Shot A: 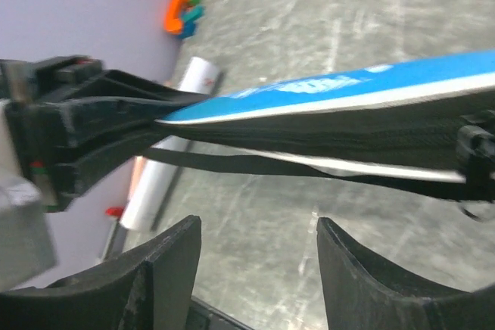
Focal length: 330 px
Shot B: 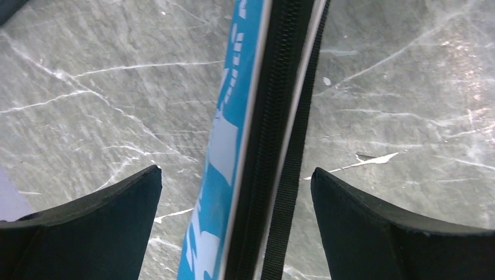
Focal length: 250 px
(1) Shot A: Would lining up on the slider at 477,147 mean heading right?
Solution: Yes.
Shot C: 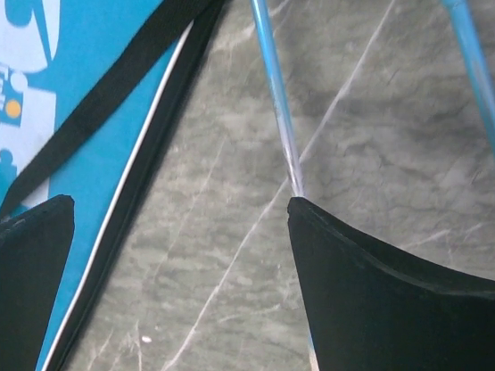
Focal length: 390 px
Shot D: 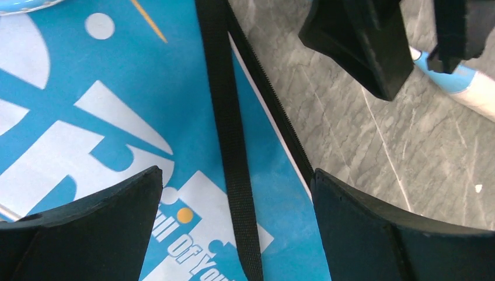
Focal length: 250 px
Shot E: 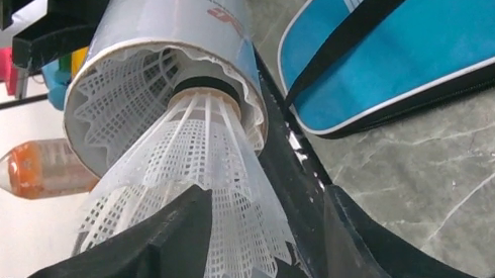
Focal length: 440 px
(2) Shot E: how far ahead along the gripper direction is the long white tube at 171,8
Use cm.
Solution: 5.5 centimetres.
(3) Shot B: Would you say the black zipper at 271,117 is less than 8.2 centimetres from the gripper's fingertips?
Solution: Yes.
